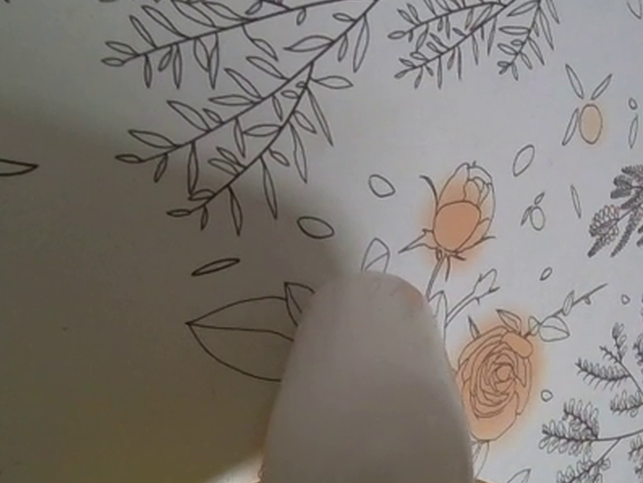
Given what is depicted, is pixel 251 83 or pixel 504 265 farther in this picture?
pixel 504 265

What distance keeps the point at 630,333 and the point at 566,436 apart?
3.5 centimetres

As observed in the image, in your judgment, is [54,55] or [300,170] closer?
[54,55]

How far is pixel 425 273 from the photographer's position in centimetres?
12.2

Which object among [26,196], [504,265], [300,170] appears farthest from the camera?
[504,265]

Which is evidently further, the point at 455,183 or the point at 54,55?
the point at 455,183

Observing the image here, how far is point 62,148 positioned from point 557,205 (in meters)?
0.106

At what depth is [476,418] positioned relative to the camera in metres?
0.134

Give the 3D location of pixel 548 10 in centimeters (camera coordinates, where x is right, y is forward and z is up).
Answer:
(4.9, 13.6, 5.0)

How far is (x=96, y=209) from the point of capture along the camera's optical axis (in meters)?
0.088

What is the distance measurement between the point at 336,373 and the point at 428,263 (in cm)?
6.3

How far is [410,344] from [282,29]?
57mm

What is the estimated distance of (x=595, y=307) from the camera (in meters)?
0.156

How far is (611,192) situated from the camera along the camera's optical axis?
0.155 m

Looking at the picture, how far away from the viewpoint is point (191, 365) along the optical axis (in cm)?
9.7

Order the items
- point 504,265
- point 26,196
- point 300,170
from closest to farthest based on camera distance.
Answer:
point 26,196 → point 300,170 → point 504,265

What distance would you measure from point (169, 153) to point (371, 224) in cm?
3.9

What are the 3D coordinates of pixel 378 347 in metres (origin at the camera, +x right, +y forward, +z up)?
(0.006, 0.069, -0.012)

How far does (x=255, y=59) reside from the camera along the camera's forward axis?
0.099 meters

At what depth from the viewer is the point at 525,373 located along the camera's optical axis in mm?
143

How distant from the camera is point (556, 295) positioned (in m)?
0.147

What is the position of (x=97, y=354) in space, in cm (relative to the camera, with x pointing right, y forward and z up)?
(-3.1, 8.9, -1.6)

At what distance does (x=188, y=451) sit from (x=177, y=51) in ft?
0.197
